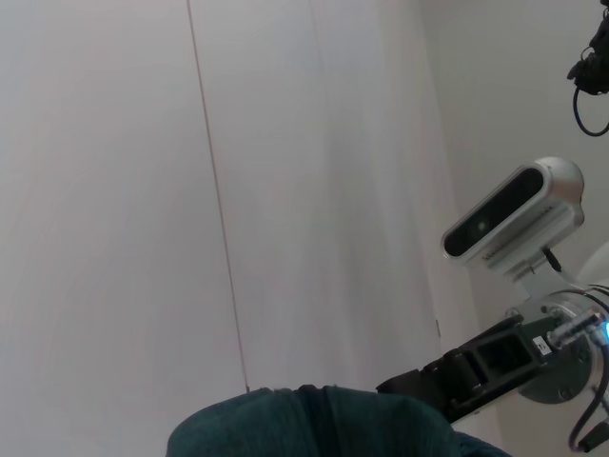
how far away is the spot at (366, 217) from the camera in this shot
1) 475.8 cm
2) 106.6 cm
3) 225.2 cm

2

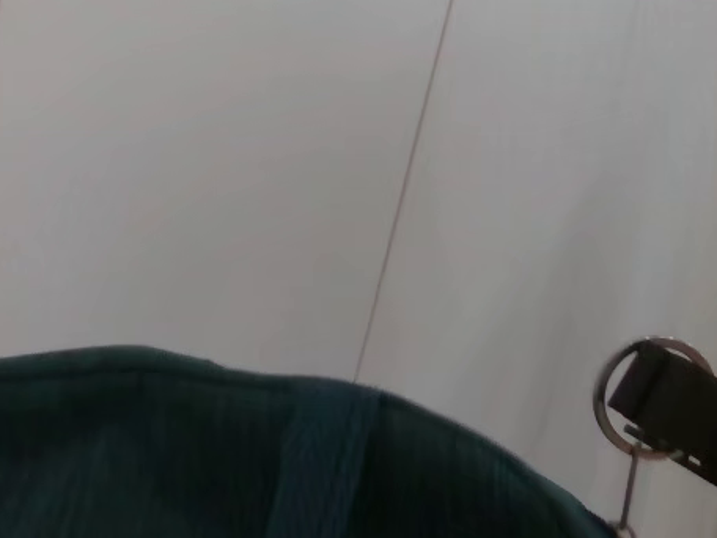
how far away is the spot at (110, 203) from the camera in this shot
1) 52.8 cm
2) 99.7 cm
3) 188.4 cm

1

